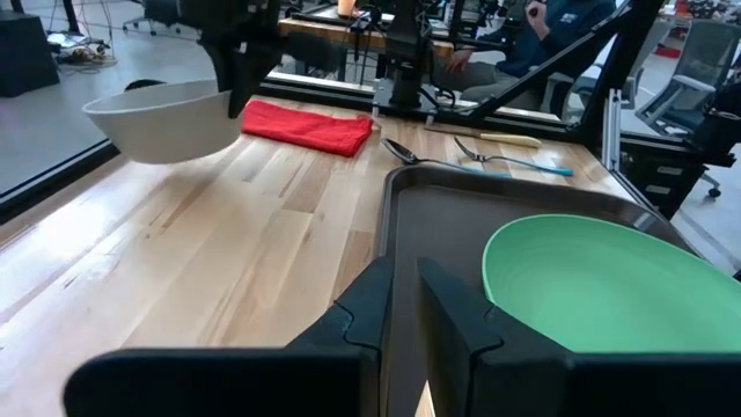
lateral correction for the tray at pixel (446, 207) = right
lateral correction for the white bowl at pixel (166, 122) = left
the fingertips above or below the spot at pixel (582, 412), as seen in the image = above
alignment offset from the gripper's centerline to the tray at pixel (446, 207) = right by 8.2 centimetres, down by 10.4 centimetres
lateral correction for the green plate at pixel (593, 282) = right
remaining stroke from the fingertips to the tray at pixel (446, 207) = 35.7 centimetres
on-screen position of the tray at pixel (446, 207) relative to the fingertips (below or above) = above
